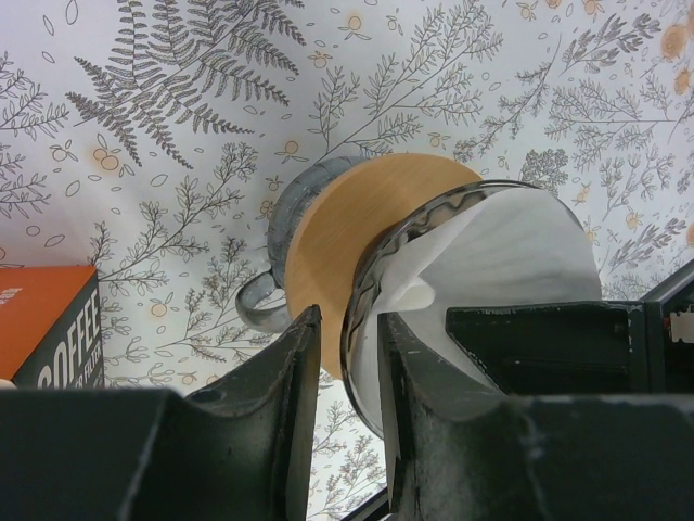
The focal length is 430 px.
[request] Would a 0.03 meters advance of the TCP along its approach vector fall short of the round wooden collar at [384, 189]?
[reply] Yep
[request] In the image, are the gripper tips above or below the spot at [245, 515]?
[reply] Above
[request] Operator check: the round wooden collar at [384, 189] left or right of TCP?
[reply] Right
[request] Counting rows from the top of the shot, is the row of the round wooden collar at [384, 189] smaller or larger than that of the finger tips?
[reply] Smaller
